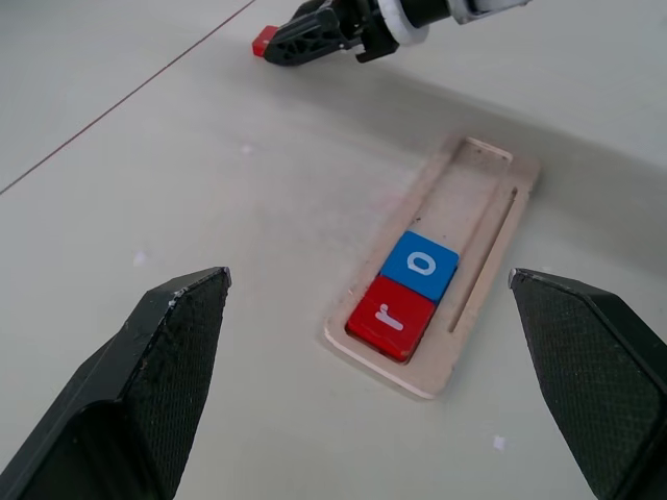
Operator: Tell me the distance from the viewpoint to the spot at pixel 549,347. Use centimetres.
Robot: 8.5 cm.
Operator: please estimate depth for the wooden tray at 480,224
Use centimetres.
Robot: 22.4 cm.
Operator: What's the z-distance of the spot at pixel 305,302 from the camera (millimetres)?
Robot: 201 mm.
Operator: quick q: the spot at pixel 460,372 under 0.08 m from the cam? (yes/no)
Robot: No.
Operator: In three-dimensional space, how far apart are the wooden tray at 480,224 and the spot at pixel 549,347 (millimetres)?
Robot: 148 mm.
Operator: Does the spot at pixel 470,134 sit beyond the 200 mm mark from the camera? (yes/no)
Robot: Yes.
